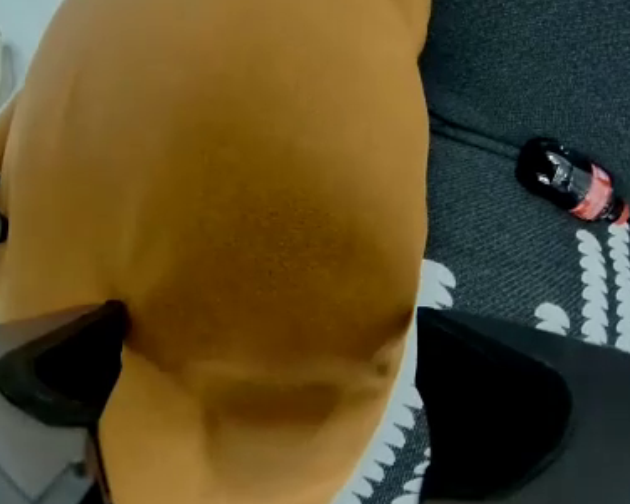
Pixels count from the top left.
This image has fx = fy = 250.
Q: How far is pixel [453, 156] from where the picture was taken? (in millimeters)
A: The camera is 279 millimeters from pixel [453, 156].
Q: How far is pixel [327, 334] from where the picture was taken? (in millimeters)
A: The camera is 111 millimeters from pixel [327, 334].
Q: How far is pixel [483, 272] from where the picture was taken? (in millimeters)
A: The camera is 238 millimeters from pixel [483, 272].
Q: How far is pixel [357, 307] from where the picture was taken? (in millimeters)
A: The camera is 109 millimeters from pixel [357, 307].
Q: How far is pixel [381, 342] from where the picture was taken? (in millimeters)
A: The camera is 116 millimeters from pixel [381, 342].
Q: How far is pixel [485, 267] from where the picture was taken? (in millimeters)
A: The camera is 239 millimeters from pixel [485, 267].
